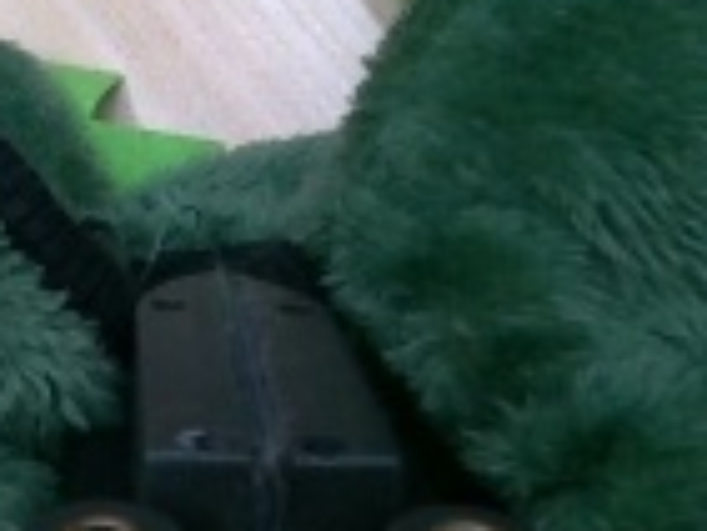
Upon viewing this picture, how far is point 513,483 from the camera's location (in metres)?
0.083

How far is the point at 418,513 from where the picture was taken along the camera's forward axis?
7.2cm

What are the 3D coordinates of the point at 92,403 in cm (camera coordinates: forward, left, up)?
(8.3, 2.0, -1.1)

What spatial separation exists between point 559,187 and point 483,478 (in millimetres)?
30

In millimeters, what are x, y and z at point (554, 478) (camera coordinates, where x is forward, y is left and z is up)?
(86, -14, -16)

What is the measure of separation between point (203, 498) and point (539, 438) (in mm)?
29

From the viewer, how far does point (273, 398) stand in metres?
0.080

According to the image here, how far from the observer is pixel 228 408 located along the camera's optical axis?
0.078m

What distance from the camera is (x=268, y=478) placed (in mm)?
73

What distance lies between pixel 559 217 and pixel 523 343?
0.012m

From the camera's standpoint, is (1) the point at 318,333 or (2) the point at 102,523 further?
(1) the point at 318,333

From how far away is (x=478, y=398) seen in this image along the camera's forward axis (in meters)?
0.084

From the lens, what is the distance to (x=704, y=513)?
0.097m

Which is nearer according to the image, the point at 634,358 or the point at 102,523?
the point at 102,523

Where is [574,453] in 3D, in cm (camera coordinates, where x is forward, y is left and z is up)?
(9.3, -1.7, -1.5)

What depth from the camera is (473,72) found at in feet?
0.350

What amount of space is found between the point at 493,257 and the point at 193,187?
0.097 feet

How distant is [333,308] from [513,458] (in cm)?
1.9

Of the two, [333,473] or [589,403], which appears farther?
[589,403]

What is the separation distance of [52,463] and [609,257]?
5.1cm

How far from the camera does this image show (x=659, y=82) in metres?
0.103
